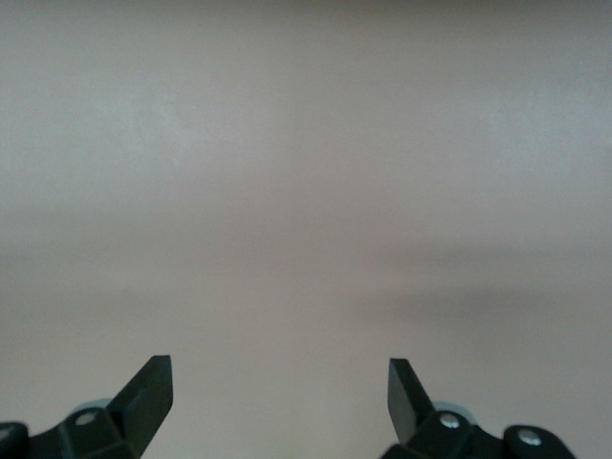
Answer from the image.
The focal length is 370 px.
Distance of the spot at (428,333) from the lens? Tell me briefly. 0.603 m.
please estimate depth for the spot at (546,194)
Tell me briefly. 0.565 m or so.
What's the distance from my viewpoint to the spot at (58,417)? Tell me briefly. Approximately 0.634 m.
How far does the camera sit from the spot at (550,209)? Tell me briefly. 0.569 m or so.
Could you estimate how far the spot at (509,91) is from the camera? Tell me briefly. Close to 0.542 m.
